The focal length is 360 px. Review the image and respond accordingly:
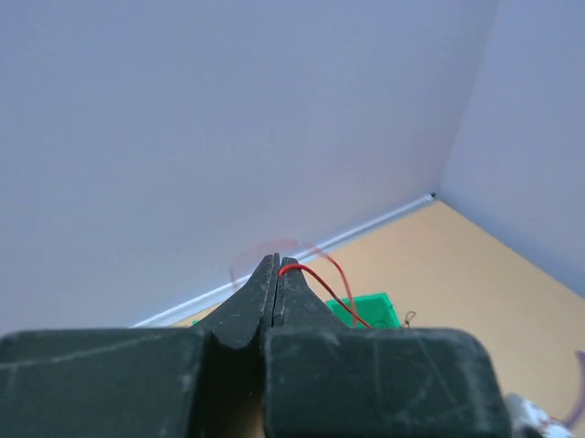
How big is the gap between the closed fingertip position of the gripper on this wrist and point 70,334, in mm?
116

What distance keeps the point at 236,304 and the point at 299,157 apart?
0.606 metres

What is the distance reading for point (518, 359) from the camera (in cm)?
66.3

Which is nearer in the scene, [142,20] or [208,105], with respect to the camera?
[142,20]

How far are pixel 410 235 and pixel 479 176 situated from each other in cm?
23.5

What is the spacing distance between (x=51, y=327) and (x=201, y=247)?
28.5 cm

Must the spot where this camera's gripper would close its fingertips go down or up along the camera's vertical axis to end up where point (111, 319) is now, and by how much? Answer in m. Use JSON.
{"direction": "down", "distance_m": 0.166}

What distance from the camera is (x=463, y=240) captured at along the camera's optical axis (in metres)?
0.899

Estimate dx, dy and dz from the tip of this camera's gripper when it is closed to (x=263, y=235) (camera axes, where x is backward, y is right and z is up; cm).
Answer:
(-61.5, -6.1, -0.9)

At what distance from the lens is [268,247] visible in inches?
31.34

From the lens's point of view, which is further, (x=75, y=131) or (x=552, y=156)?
(x=552, y=156)

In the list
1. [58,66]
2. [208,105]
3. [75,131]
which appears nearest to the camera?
[58,66]

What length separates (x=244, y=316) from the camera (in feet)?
0.279

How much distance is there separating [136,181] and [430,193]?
2.662 ft

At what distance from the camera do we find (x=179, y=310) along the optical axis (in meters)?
0.745

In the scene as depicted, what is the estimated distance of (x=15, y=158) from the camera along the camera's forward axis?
42.9 centimetres

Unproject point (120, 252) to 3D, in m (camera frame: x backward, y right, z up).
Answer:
(-0.594, -0.292, -0.047)

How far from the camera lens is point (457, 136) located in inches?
36.43

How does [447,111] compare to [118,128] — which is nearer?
[118,128]

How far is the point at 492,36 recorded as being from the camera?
0.759 meters

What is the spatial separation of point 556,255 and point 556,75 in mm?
396

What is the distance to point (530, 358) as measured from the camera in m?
0.666

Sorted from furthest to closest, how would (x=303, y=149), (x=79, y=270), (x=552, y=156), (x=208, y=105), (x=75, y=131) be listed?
(x=552, y=156)
(x=303, y=149)
(x=79, y=270)
(x=208, y=105)
(x=75, y=131)

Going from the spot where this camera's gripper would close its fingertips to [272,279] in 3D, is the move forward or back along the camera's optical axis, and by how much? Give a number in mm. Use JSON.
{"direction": "back", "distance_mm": 36}

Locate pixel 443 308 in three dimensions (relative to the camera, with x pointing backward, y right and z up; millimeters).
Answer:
(-746, 312, -178)

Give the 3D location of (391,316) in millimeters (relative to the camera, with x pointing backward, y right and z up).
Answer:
(-644, 174, -166)

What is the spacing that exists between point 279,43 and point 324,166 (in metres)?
0.271
